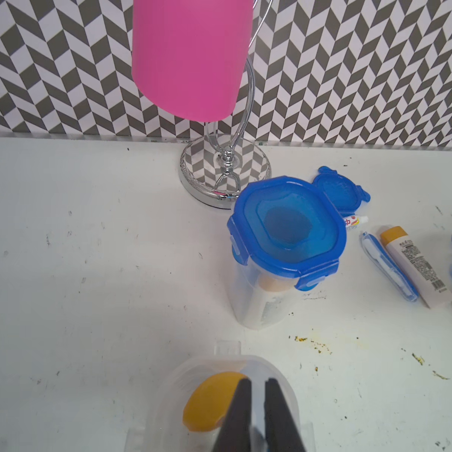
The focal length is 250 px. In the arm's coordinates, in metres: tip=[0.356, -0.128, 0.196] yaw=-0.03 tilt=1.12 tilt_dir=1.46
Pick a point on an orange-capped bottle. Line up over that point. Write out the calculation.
Orange-capped bottle: at (211, 403)
Where the gripper would land: (218, 422)
Error right in the image ≈ -0.012 m
Error up in the image ≈ -0.001 m
Image right, in the arm's axes = (cos(yaw), sin(yaw)) = (cos(-0.03), sin(-0.03)) = (1.000, -0.030)
Image up, in the arm's axes = (-sin(yaw), cos(yaw)) = (0.030, 1.000)
Move = error right × image right + error up × image up = -0.012 × (1.000, -0.030) + (-0.001) × (0.030, 1.000) = (-0.012, -0.001) m
Goal = tip + move = (0.356, -0.128) + (-0.012, -0.001) = (0.344, -0.129) m
Distance to move = √((-0.012)² + (-0.001)²) = 0.012 m
Lined up before moving (within 0.02 m)? 0.012 < 0.02, so yes
